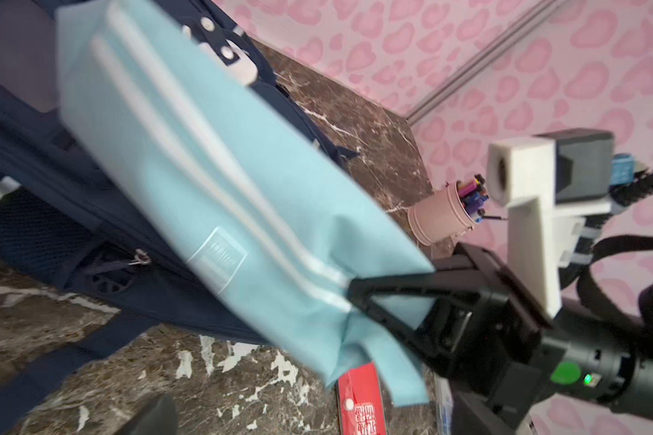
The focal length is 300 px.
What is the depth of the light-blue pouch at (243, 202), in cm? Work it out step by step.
Real size: about 9.0 cm
Endpoints: (188, 265), (303, 137)
Size in pixels = sqrt((303 - 188)^2 + (265 - 137)^2) = 172 px
Distance from the camera = focal length * real size / size in pixels = 300 * 9.0 / 172 = 15.7 cm
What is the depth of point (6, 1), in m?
0.239
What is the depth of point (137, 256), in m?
0.237
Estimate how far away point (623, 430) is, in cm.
59.3
